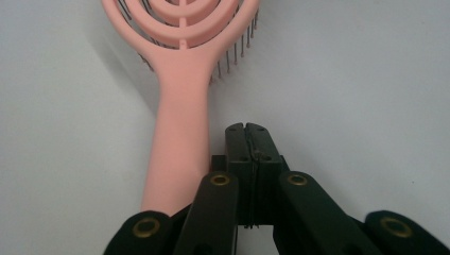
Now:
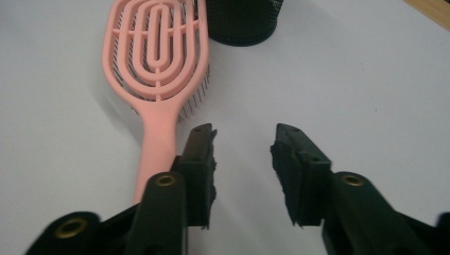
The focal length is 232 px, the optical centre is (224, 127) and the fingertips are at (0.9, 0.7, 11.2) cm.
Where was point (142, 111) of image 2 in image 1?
[159, 64]
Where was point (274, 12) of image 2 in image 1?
out of view
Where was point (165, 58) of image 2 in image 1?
out of view
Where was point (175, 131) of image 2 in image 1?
[206, 97]
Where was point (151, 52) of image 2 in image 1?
out of view
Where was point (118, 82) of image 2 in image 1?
[123, 17]
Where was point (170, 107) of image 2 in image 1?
[201, 61]
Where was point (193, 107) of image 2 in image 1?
[231, 64]
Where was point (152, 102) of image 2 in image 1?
[173, 50]
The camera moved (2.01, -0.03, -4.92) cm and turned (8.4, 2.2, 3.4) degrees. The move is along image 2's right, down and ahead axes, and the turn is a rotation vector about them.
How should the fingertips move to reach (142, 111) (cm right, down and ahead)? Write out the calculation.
In image 1: (159, 64)
Lens distortion: small
With the camera's turn undone = (159, 64) rotated by (-8.4, -2.2, -3.4) degrees = (149, 103)
Shift in y = 103 − 111 = -8 px, too small to triangulate
Estimated depth ≈ 14.8 cm
Right of the camera = (x − centre x) × depth ÷ focal length = (142 − 224) × 14.8 ÷ 232 = -5.2 cm
Down from the camera = (y − centre y) × depth ÷ focal length = (111 − 127) × 14.8 ÷ 232 = -1.0 cm
Offset = (right, down, depth) − fingertips = (-5.2, -1.0, 14.8) − (0.9, 0.7, 11.2) = (-6.1, -1.7, 3.6) cm
Between the fingers? no
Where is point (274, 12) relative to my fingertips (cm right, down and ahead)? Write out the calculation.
In image 1: out of view, so can't triangulate
Estimated depth ≈ 19.7 cm
Right of the camera = (x − centre x) × depth ÷ focal length = (274 − 224) × 19.7 ÷ 232 = 4.2 cm
Down from the camera = (y − centre y) × depth ÷ focal length = (12 − 127) × 19.7 ÷ 232 = -9.8 cm
Offset = (right, down, depth) − fingertips = (4.2, -9.8, 19.7) − (0.9, 0.7, 11.2) = (3.3, -10.5, 8.5) cm
Between the fingers? no
